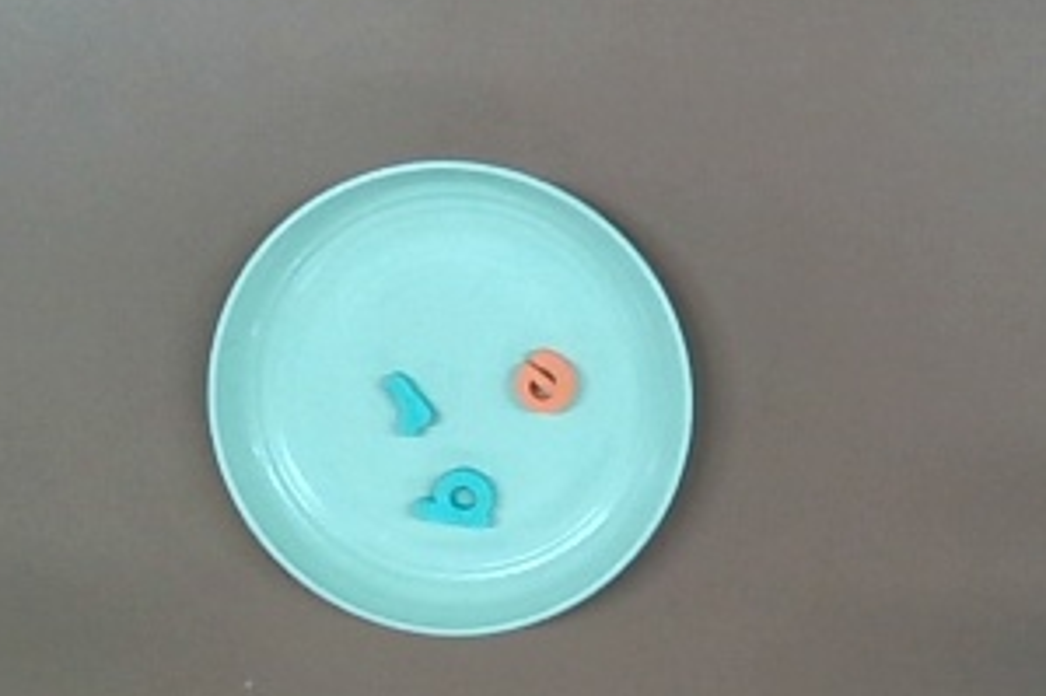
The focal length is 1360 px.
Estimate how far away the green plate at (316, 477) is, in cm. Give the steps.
True size ≈ 20.0 cm
Edges: (208, 398), (694, 398)
Size in pixels = 694 − 208 = 486 px
Distance from the camera = focal length × true size ÷ size in pixels = 1360 × 20.0 ÷ 486 = 56.0 cm
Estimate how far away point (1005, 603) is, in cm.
59.0
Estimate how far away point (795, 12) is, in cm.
55.4
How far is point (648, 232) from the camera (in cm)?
56.9
